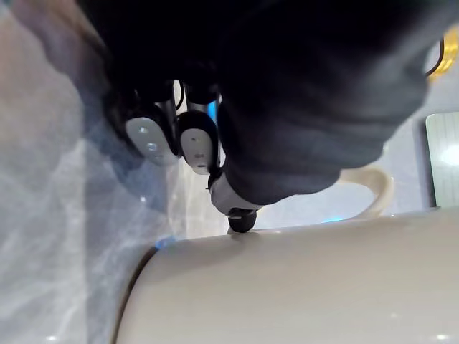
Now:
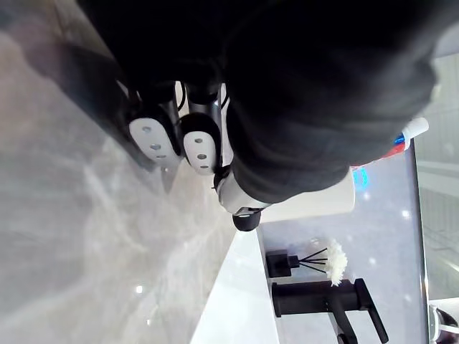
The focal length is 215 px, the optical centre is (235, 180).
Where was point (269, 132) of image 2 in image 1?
on the gripper
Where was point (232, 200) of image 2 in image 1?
moved
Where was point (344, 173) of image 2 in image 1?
on the gripper
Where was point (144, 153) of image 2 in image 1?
moved
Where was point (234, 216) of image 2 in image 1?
on the gripper
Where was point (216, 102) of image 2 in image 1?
on the gripper
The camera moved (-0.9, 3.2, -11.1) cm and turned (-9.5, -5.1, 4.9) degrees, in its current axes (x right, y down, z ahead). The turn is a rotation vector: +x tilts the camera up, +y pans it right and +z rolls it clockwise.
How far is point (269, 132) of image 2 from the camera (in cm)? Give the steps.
Same point in image 1: it moves with the camera, so can't triangulate
Depth by eye ≈ 5.0 cm
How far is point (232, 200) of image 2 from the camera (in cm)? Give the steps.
Same point in image 1: it moved, so can't triangulate
Depth by eye ≈ 9.8 cm
